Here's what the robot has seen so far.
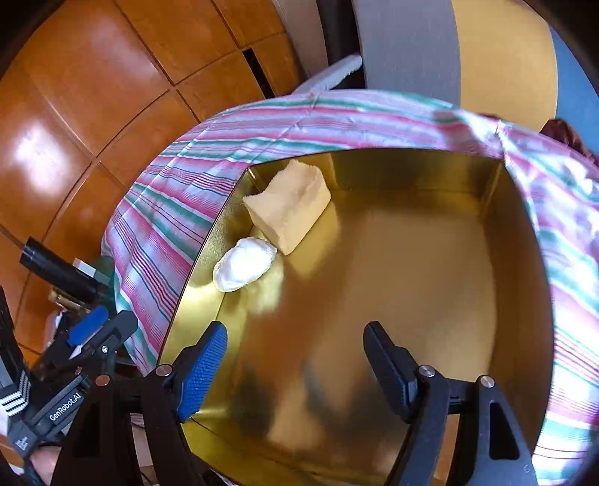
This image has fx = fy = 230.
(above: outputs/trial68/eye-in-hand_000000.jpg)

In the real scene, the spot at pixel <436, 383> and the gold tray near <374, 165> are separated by 199 mm, point to point.
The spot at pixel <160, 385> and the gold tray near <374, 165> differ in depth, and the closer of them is the spot at pixel <160, 385>.
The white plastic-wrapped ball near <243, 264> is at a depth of 197 mm.
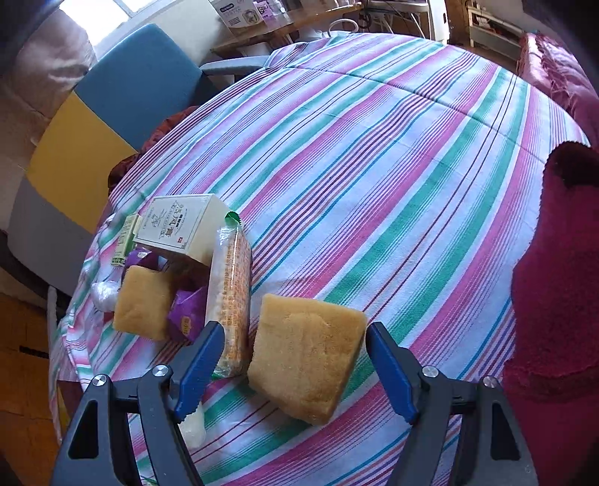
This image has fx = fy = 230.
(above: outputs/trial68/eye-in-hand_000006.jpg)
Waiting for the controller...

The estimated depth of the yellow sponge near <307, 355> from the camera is 110 mm.
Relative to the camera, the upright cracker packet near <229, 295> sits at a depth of 141 mm.
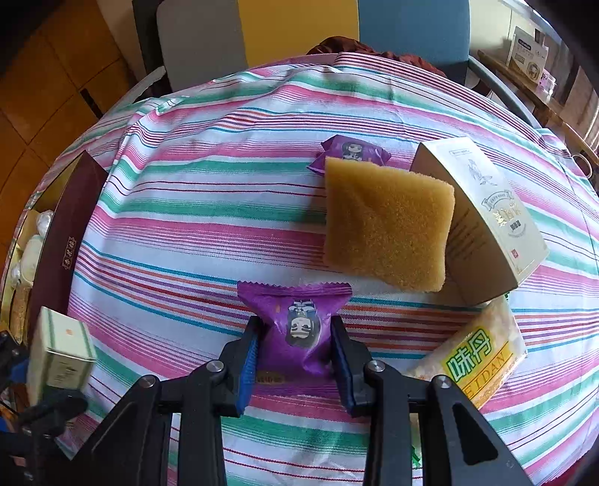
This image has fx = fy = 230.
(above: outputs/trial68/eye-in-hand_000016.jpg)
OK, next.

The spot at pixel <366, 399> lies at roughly 65 mm from the camera.
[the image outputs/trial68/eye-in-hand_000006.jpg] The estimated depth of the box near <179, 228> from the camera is 162 mm.
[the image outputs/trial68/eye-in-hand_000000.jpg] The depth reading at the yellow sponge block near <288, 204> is 200 mm.
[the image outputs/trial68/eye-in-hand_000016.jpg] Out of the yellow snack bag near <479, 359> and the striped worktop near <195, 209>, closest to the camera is the yellow snack bag.
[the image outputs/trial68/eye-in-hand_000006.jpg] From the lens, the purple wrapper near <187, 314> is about 150 mm away.
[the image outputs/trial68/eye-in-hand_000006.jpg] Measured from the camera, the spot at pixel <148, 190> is 297 mm away.
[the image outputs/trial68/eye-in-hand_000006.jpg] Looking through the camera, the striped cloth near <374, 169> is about 175 mm away.
